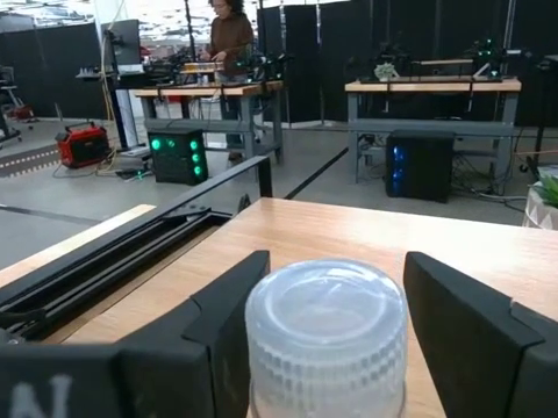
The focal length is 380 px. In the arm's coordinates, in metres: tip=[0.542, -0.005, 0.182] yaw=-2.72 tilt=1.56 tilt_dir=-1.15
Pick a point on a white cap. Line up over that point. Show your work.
White cap: at (326, 308)
Spot straight below the gripper: (349, 384)
Gap right in the image: about -0.005 m
Gap up in the image: about -0.029 m, after correcting for the viewing angle (in raw pixels, the point is above the landing spot)
Image right, in the arm's axes = (cos(yaw), sin(yaw)) = (cos(-2.72), sin(-2.72)) = (-0.912, -0.409)
Image up, in the arm's axes = (-sin(yaw), cos(yaw)) = (0.409, -0.912)
Move = gap right * image right + gap up * image up = -0.005 * (-0.912, -0.409) + (-0.029) * (0.409, -0.912) = (-0.007, 0.028) m
Target = tip + move = (0.542, -0.005) + (-0.007, 0.028) = (0.535, 0.023) m
Length of the move = sqrt((-0.007)^2 + 0.028^2) = 0.029 m
Already lined up (within 0.02 m)? 0.029 >= 0.02, so no
